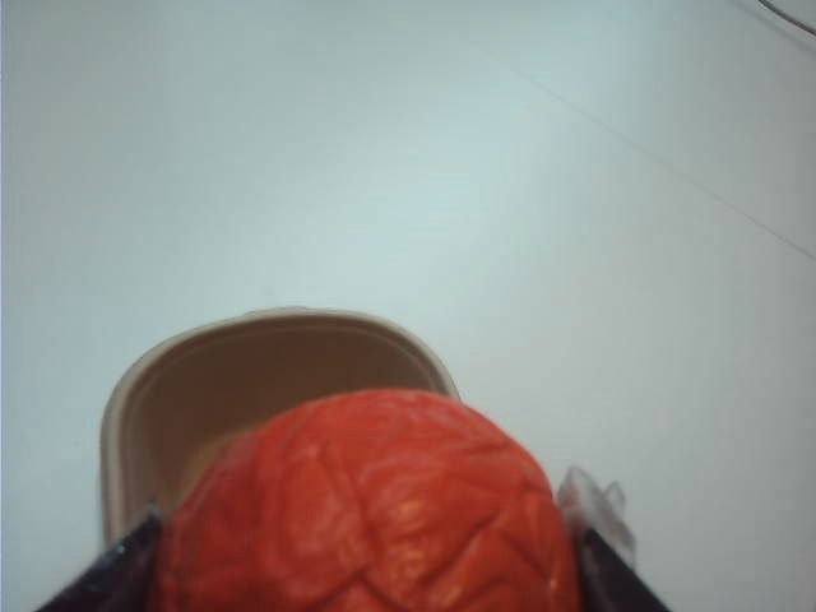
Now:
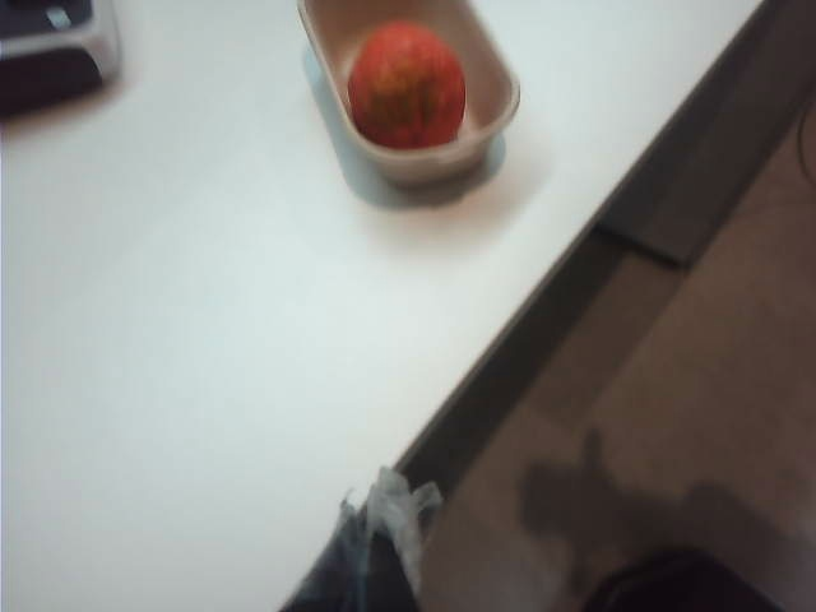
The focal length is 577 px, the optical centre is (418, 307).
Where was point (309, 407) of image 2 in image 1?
out of view
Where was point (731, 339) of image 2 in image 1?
out of view
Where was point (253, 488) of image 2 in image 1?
out of view
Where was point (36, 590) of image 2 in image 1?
out of view
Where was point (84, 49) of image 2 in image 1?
out of view
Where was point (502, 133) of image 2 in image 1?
out of view
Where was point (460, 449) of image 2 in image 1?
out of view
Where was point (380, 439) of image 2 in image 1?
out of view
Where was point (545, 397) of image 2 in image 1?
out of view
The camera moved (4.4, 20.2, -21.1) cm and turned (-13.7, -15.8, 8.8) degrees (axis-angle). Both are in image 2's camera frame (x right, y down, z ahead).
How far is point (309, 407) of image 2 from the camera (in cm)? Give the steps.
Same point in image 1: out of view, so can't triangulate
Depth: about 32.1 cm
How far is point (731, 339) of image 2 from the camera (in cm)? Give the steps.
Same point in image 1: out of view, so can't triangulate
Depth: about 116.0 cm
